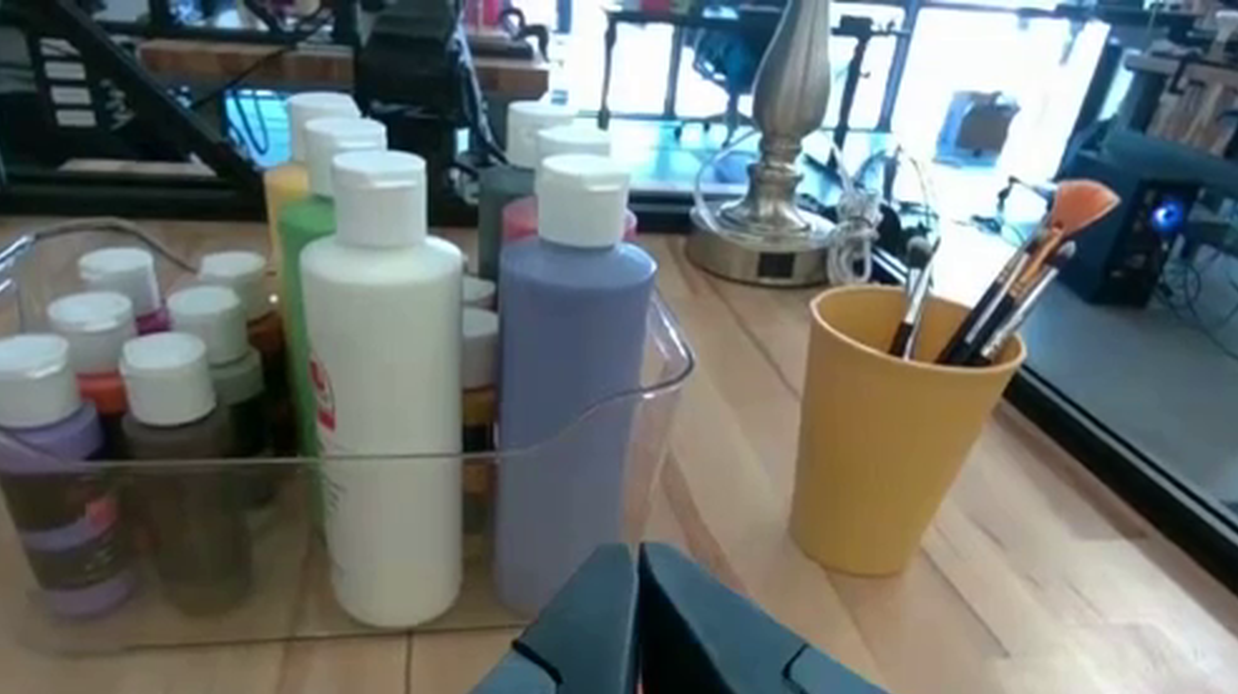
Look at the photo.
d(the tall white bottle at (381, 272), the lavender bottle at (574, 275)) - 0.056 metres
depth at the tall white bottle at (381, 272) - 0.229 metres
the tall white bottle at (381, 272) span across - 0.044 metres
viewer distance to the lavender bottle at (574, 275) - 0.242 metres
